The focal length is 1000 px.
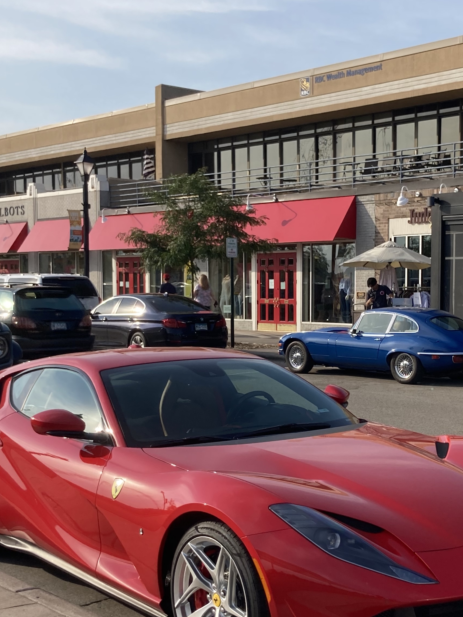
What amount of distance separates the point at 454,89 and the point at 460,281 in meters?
10.9

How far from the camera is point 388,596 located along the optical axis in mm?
3705

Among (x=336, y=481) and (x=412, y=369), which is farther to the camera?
(x=412, y=369)

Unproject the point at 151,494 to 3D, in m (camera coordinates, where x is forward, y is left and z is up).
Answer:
(4.56, 0.36, -0.85)

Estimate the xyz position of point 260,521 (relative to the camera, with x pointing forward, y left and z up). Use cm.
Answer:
(401, -11, -86)

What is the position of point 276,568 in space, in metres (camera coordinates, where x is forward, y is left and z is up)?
(3.86, -0.17, -1.01)

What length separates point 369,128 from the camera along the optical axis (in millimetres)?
37224

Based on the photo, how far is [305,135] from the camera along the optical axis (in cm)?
3977

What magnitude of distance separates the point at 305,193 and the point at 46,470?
28.3 metres

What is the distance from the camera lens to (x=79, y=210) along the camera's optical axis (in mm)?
42908

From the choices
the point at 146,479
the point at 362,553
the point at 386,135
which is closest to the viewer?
the point at 362,553

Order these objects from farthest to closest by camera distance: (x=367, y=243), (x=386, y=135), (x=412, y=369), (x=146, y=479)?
1. (x=386, y=135)
2. (x=367, y=243)
3. (x=412, y=369)
4. (x=146, y=479)

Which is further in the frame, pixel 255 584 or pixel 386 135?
pixel 386 135

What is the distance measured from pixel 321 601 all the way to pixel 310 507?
0.42 meters

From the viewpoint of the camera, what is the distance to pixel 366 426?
5534mm

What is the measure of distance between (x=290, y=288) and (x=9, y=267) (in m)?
19.8

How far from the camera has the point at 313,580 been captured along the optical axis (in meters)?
3.78

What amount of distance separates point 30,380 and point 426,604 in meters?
3.11

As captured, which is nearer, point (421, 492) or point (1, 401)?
point (421, 492)

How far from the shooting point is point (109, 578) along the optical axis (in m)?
4.81

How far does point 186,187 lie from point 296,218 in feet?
18.8

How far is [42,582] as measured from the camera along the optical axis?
569cm

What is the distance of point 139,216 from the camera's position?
39.8 meters
